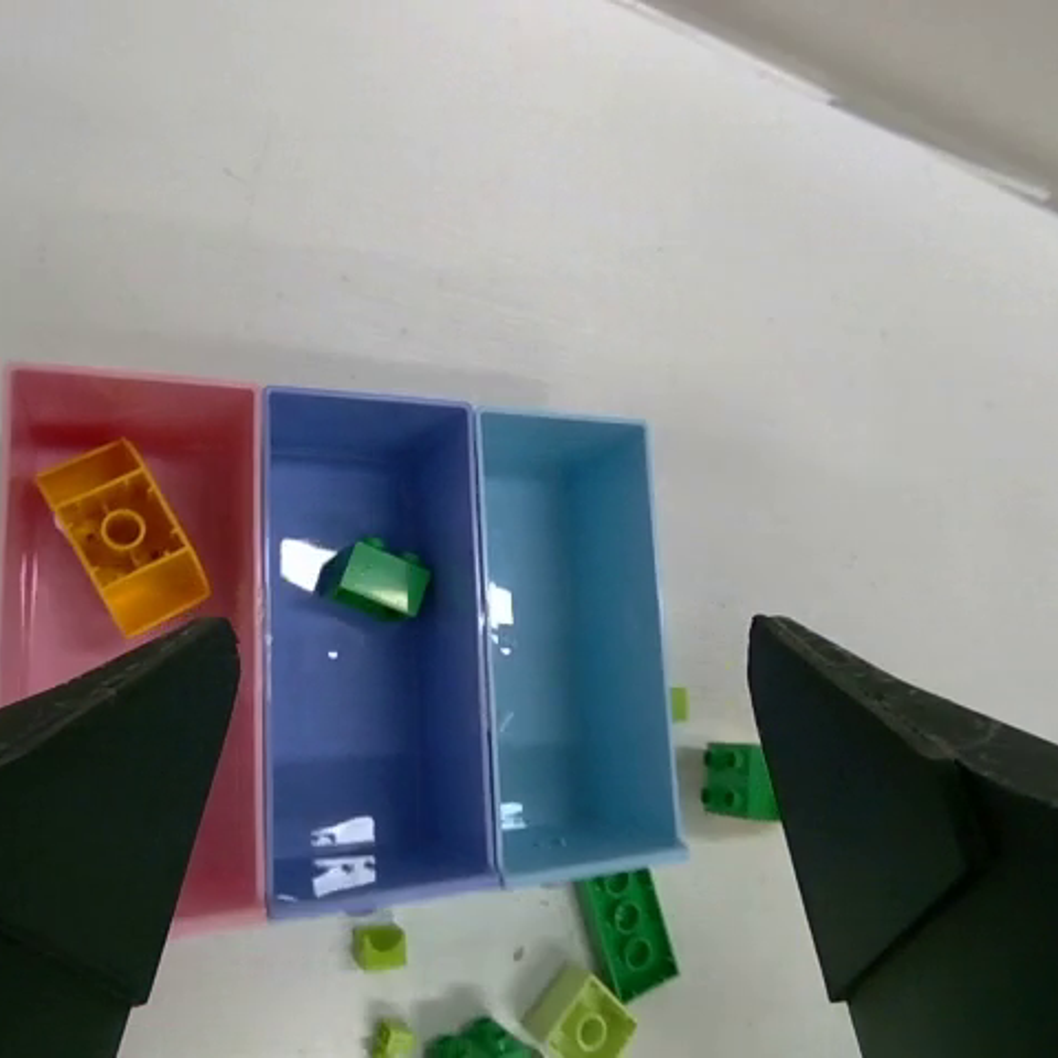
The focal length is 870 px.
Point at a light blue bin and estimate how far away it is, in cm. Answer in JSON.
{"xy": [585, 759], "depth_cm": 37.5}
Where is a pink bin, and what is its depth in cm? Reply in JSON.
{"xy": [192, 430], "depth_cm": 31.2}
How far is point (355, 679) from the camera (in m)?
0.346
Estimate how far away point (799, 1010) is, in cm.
40.6
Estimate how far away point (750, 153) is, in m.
0.499
